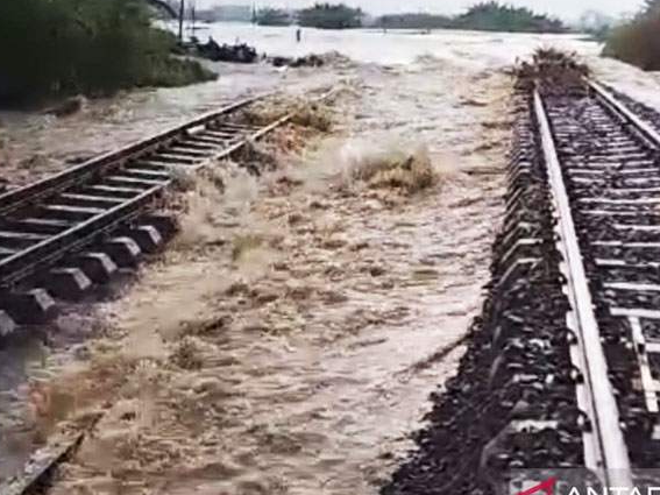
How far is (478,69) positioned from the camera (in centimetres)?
3764

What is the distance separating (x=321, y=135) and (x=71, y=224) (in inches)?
388

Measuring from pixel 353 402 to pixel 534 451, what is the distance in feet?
6.57

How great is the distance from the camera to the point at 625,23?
4560cm

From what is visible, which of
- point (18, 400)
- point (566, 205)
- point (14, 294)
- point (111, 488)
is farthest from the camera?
point (566, 205)

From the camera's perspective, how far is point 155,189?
11.2 meters

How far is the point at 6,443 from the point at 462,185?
336 inches

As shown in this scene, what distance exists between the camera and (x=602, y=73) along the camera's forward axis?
3528 centimetres

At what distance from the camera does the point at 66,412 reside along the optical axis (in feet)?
19.5

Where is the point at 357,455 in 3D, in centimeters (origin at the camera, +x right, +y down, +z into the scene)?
(12, 89, 537)

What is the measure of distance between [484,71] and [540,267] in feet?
98.4

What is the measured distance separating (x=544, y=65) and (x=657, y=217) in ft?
78.6

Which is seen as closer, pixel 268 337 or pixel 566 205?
pixel 268 337

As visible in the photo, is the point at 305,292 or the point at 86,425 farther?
the point at 305,292

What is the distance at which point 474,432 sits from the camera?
485cm

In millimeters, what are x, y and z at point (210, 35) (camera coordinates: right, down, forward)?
(-5456, -9640, 56978)

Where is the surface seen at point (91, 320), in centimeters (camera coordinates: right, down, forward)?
(-146, 45, 766)

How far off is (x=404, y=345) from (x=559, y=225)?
61.4 inches

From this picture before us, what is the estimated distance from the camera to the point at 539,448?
420cm

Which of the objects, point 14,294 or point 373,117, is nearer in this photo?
point 14,294

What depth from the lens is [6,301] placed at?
743 centimetres

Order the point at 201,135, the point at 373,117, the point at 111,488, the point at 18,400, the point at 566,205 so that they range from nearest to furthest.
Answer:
the point at 111,488 → the point at 18,400 → the point at 566,205 → the point at 201,135 → the point at 373,117

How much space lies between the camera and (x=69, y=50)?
23.9 metres
